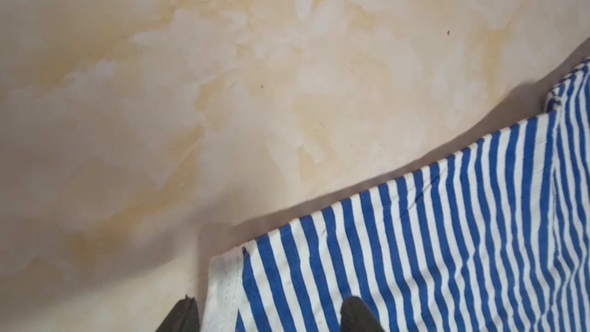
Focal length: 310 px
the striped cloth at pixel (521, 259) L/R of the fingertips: Right
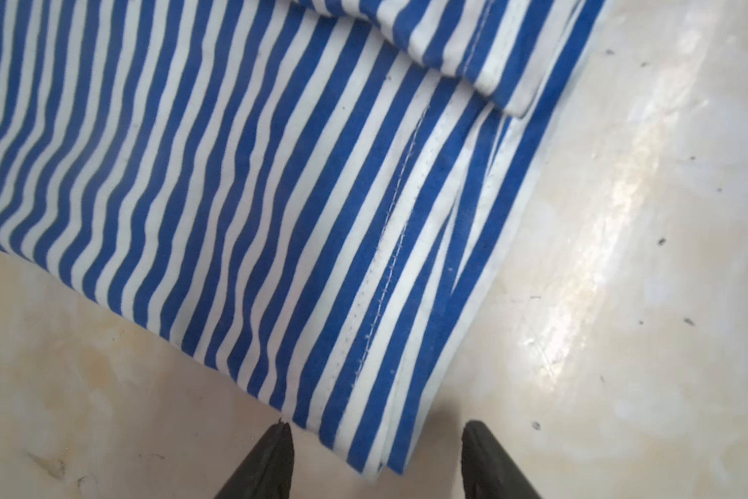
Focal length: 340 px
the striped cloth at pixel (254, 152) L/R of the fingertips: Left
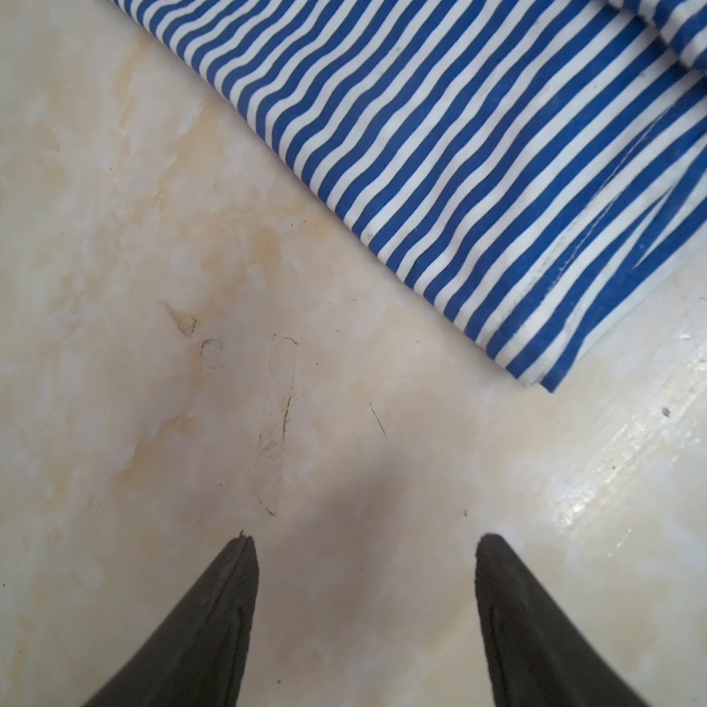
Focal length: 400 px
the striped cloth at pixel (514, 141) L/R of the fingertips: Right
